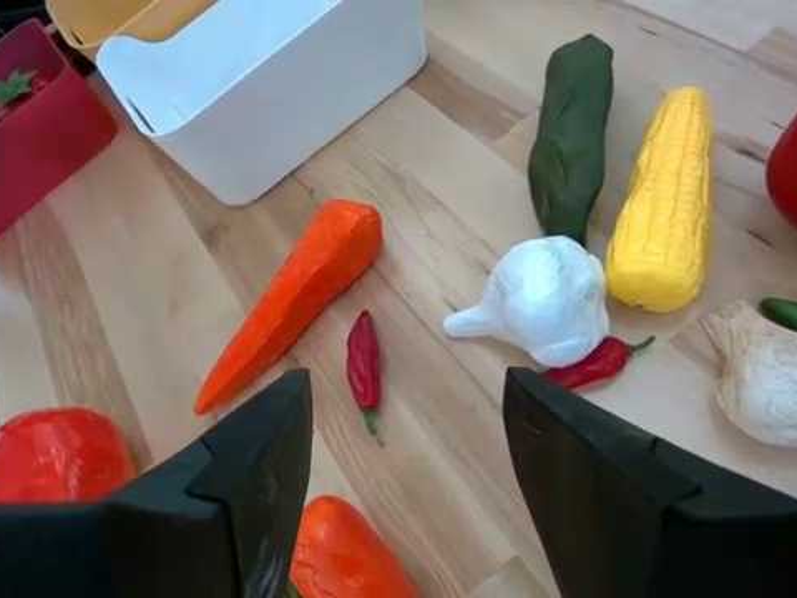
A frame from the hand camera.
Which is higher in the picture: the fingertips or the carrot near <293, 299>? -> The carrot near <293, 299>
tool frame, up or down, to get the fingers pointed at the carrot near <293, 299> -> down
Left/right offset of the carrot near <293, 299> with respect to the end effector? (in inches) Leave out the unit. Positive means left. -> 1.8
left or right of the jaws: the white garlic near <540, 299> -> right
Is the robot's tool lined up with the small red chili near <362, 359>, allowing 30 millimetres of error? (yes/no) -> No
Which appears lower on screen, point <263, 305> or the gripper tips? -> The gripper tips
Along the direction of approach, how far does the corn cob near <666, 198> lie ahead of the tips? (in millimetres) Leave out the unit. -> 137
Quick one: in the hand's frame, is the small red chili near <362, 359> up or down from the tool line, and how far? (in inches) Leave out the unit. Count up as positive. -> -2.6
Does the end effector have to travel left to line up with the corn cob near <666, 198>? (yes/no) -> No
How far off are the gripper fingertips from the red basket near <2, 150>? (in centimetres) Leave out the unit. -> 44.1
